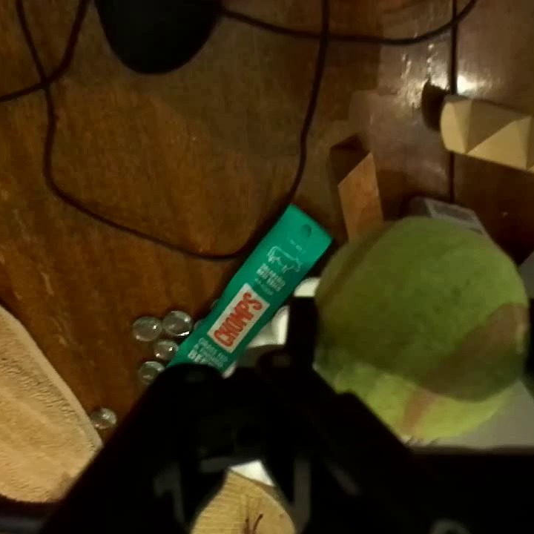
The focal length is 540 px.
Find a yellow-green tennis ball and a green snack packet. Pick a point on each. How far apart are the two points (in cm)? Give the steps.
Yellow-green tennis ball: pixel (418, 311), depth: about 13.6 cm
Green snack packet: pixel (252, 297), depth: about 32.7 cm
Offset in the image plane: about 6.3 cm
Depth offset = 32.7 - 13.6 = 19.1 cm
Straight-line distance = sqrt(offset in the image plane^2 + depth offset^2) = sqrt(6.3^2 + 19.1^2) = 20.1 cm
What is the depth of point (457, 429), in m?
0.144
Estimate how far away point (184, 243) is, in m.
0.331
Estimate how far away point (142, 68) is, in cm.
26.6
